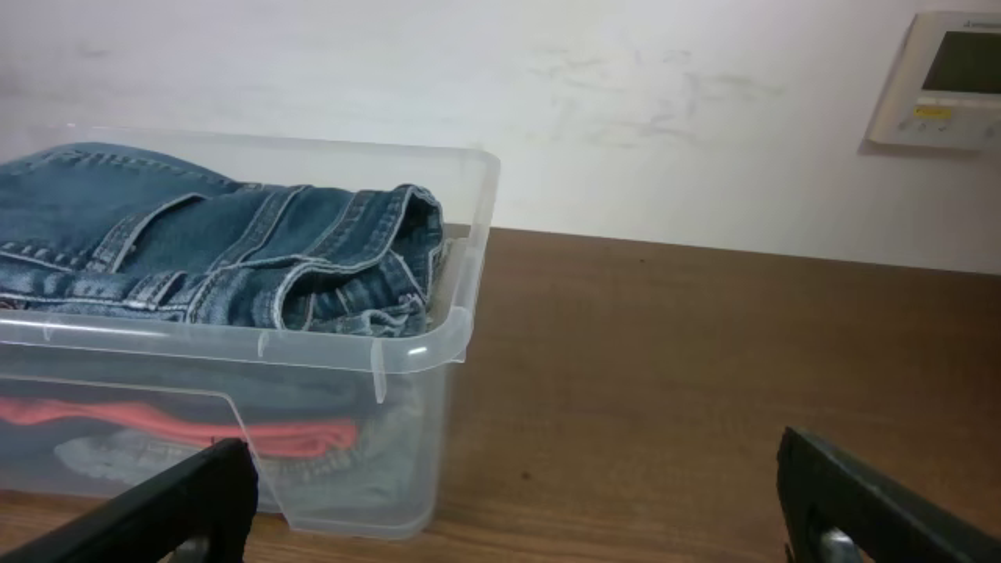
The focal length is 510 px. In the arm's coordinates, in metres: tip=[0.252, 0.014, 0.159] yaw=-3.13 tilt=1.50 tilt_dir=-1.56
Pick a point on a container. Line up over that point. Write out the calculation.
Container: at (230, 377)
Going straight down, the gripper lands: below the image
Offset right in the image ≈ -0.104 m
Offset up in the image ≈ 0.089 m
Image right, in the arm's axes = (cos(yaw), sin(yaw)) = (cos(-3.13), sin(-3.13)) = (-1.000, -0.012)
Image up, in the arm's axes = (-sin(yaw), cos(yaw)) = (0.012, -1.000)
Move = offset right × image right + offset up × image up = -0.104 × (-1.000, -0.012) + 0.089 × (0.012, -1.000) = (0.105, -0.088) m
Target = tip + move = (0.252, 0.014) + (0.105, -0.088) = (0.357, -0.074) m
Length of the move = √(0.105² + (-0.088)²) = 0.137 m
Lined up before the move (within 0.02 m)? 0.137 ≥ 0.02, so no
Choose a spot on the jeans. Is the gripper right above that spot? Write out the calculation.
Jeans: at (144, 240)
Going straight down, the gripper lands: below the image
Offset right in the image ≈ -0.175 m
Offset up in the image ≈ 0.160 m
Image right, in the arm's axes = (cos(yaw), sin(yaw)) = (cos(-3.13), sin(-3.13)) = (-1.000, -0.012)
Image up, in the arm's axes = (-sin(yaw), cos(yaw)) = (0.012, -1.000)
Move = offset right × image right + offset up × image up = -0.175 × (-1.000, -0.012) + 0.160 × (0.012, -1.000) = (0.177, -0.158) m
Target = tip + move = (0.252, 0.014) + (0.177, -0.158) = (0.429, -0.144) m
Length of the move = √(0.177² + (-0.158)²) = 0.237 m
Lined up (within 0.02 m)? 0.237 ≥ 0.02, so no
